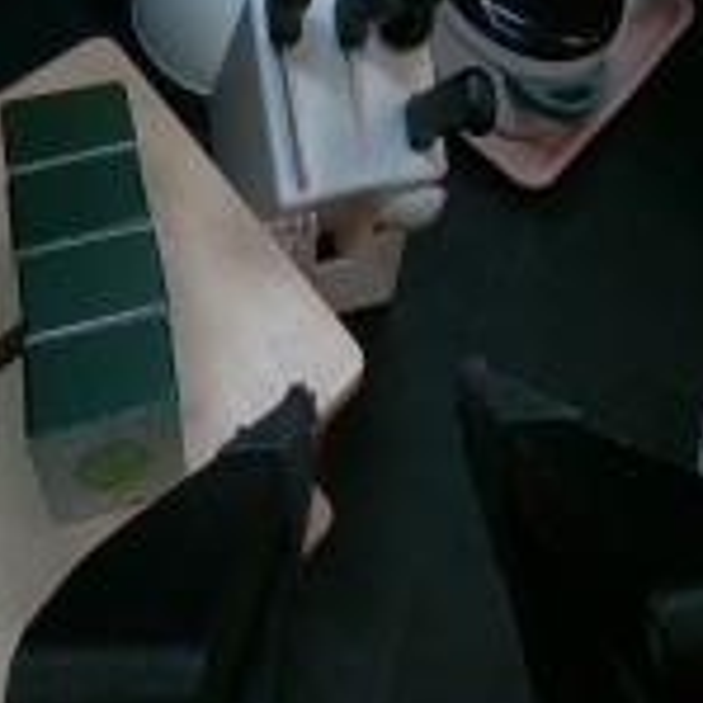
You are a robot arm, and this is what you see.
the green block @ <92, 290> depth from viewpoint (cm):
24
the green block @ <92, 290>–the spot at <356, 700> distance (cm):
18
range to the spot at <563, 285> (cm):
43
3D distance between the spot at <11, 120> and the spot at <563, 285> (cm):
30
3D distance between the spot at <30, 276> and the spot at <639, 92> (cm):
42
